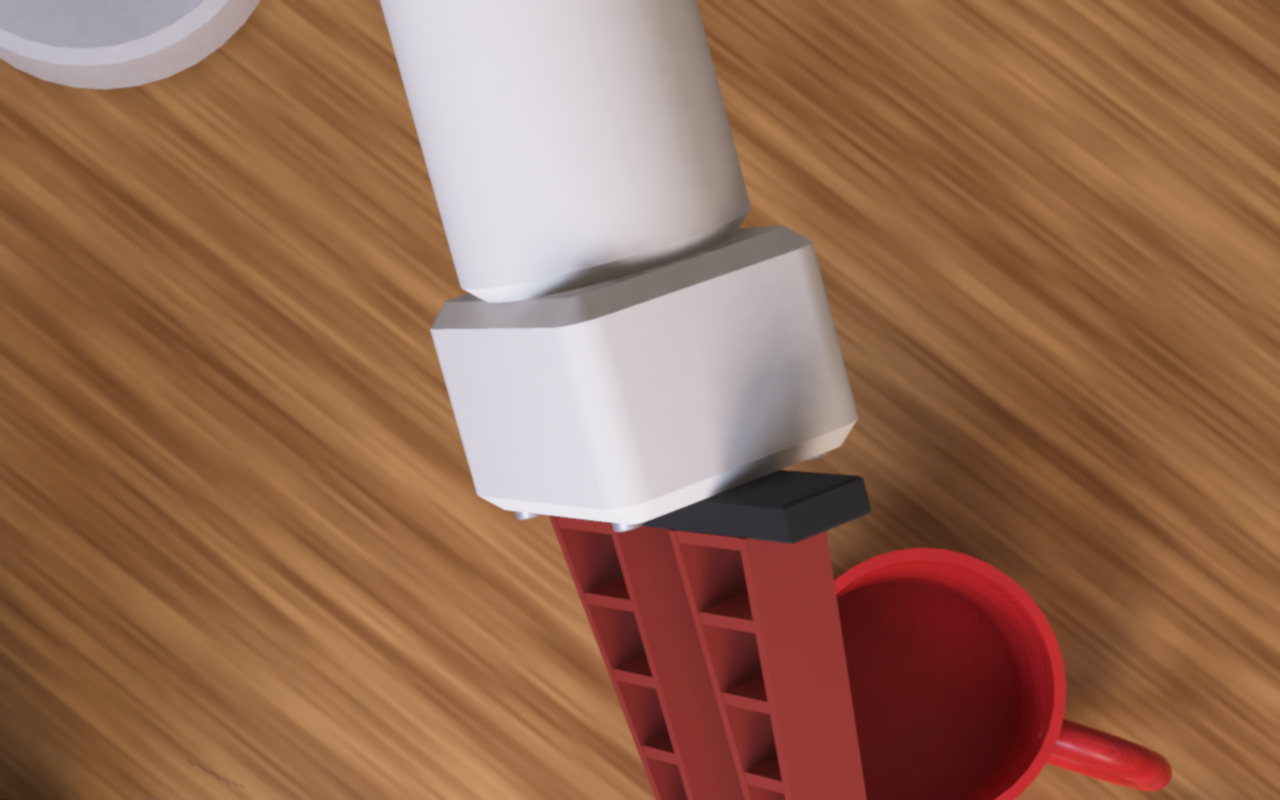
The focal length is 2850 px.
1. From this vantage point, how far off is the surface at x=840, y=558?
about 82.6 centimetres
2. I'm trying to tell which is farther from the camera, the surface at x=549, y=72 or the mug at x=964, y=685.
the mug at x=964, y=685
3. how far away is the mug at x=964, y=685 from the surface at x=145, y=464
about 24.5 centimetres
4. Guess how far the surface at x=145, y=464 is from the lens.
about 82.9 centimetres
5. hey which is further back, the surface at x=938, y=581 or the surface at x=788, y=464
the surface at x=938, y=581
